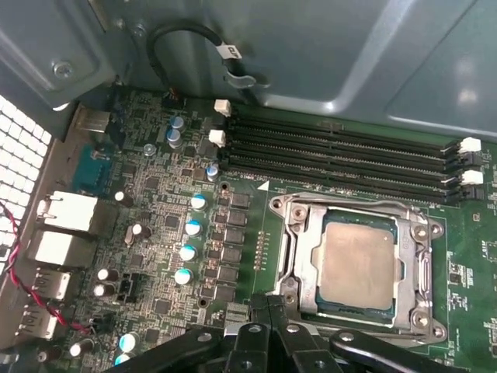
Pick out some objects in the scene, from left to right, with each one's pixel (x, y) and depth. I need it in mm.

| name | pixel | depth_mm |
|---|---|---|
| blue-topped capacitor | [123, 357] | 148 |
| blue-topped capacitor | [128, 342] | 151 |
| green motherboard | [165, 237] | 174 |
| blue-topped capacitor | [174, 137] | 183 |
| blue-topped capacitor | [178, 123] | 186 |
| blue-topped capacitor | [183, 276] | 160 |
| blue-topped capacitor | [187, 252] | 163 |
| blue-topped capacitor | [192, 228] | 167 |
| blue-topped capacitor | [198, 203] | 172 |
| blue-topped capacitor | [212, 171] | 177 |
| black cable | [234, 66] | 172 |
| black memory slot | [280, 172] | 186 |
| black memory slot | [283, 140] | 191 |
| metal CPU socket bracket | [311, 248] | 168 |
| black memory slot | [314, 160] | 187 |
| black memory slot | [326, 130] | 194 |
| black memory slot | [356, 179] | 185 |

